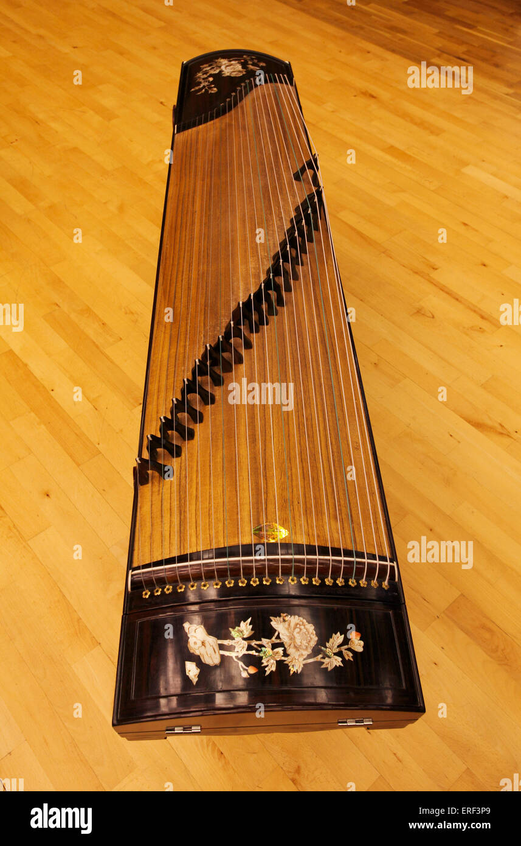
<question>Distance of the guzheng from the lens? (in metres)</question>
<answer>Depth: 1.146 metres.</answer>
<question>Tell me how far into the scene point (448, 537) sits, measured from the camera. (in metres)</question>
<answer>I'd say 1.597 metres.</answer>
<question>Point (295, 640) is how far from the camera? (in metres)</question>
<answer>0.965 metres from the camera.</answer>
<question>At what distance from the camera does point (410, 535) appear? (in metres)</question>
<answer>That's 1.601 metres.</answer>
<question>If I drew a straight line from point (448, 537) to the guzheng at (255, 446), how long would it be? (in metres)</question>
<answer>Roughly 0.682 metres.</answer>
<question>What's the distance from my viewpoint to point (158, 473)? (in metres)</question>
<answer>Approximately 1.143 metres.</answer>
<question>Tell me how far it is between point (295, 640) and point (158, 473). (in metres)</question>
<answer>That's roughly 0.365 metres.</answer>
